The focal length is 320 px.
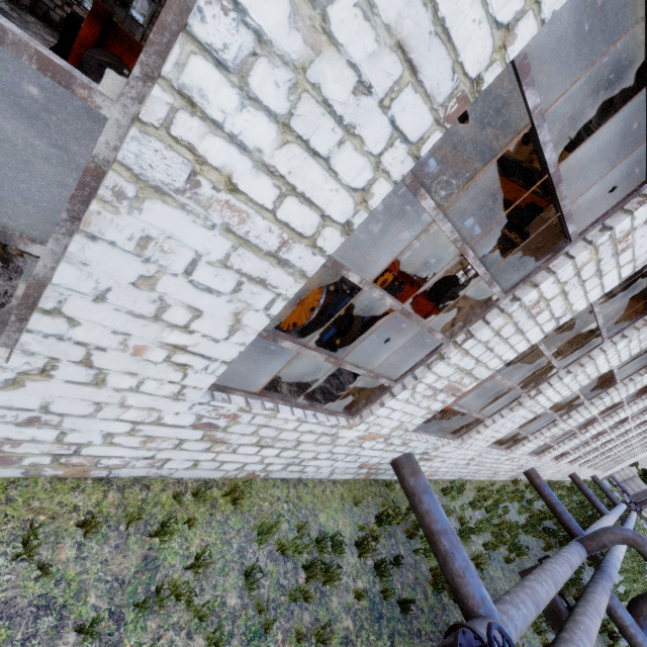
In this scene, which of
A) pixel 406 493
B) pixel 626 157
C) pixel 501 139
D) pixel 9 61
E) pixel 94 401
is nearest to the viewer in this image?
pixel 94 401

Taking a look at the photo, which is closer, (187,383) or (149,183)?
(149,183)

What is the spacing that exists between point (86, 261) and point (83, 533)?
322 cm

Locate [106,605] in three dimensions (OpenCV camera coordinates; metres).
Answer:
(-2.21, 2.87, 3.30)

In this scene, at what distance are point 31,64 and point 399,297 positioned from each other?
24762mm

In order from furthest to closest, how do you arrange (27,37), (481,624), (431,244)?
(431,244) → (481,624) → (27,37)

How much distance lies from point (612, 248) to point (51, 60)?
228 inches

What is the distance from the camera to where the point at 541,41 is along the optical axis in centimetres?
1066

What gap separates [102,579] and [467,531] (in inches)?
350

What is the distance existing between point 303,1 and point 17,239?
2.22m

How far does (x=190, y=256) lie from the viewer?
2402 millimetres

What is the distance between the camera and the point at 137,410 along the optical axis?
3.40 metres

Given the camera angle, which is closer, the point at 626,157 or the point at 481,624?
the point at 626,157

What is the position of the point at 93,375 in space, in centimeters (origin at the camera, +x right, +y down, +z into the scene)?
(-205, 46, 288)

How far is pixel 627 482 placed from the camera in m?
53.2

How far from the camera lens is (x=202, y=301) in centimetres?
272

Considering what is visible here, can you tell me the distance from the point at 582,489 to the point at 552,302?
27176 mm

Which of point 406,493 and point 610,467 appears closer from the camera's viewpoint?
point 406,493

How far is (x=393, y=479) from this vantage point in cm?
862

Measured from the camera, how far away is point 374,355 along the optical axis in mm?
10680

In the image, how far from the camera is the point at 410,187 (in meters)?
2.79

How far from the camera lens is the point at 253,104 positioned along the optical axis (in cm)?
188

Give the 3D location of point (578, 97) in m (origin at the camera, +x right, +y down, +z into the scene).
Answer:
(2.98, -2.63, 3.77)
